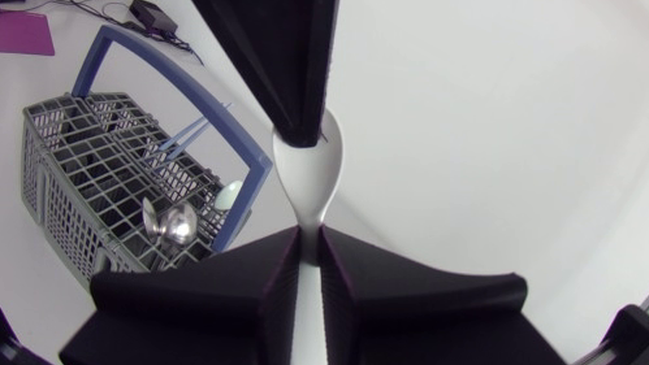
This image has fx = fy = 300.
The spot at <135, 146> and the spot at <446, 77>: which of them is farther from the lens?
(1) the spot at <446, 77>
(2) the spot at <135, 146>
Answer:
(1)
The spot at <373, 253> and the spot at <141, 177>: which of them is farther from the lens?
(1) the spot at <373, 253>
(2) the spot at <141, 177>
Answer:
(2)
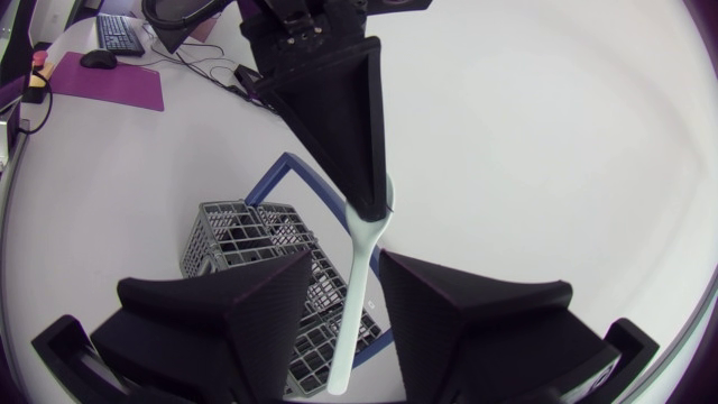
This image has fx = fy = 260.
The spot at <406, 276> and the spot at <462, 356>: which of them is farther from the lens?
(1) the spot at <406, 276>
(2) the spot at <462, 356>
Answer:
(1)
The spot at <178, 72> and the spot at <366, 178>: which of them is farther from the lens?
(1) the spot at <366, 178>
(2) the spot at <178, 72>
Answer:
(2)
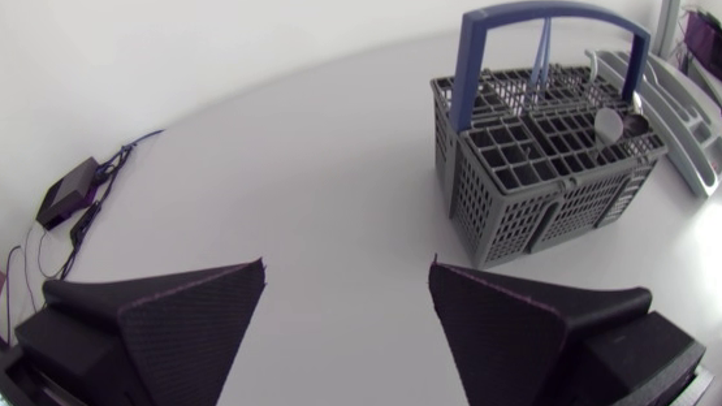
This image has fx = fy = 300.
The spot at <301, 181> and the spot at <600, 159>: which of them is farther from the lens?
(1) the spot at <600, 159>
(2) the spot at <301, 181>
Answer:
(2)
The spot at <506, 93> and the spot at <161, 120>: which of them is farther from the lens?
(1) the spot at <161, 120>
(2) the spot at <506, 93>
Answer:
(1)
